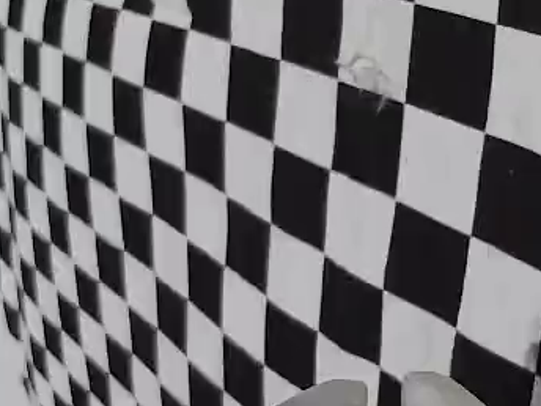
(1) What depth does the camera see the spot at pixel (527, 73) at?
(A) 0.073 meters
(B) 0.140 meters
(C) 0.038 meters
Solution: (B)
(2) How far is it from the black-and-white checkered cloth at (441, 164) over to the spot at pixel (165, 139)?
(A) 0.231 meters
(B) 0.071 meters
(C) 0.156 meters
(D) 0.105 meters
Solution: (D)
(3) Is the separation between the spot at pixel (533, 315) and the camera under 0.06 meters?
(A) No
(B) Yes
Solution: (A)
(4) Find which of the black-and-white checkered cloth at (441, 164) and the spot at pixel (349, 373) lies farther from the camera.
(A) the black-and-white checkered cloth at (441, 164)
(B) the spot at pixel (349, 373)
Solution: (B)
(5) Would you say the spot at pixel (192, 369) sits under 0.2 meters away from the camera?
(A) No
(B) Yes
Solution: (A)
(6) how much deeper in the frame is the spot at pixel (44, 106) than the spot at pixel (376, 3)
(A) 0.150 meters
(B) 0.225 meters
Solution: (A)
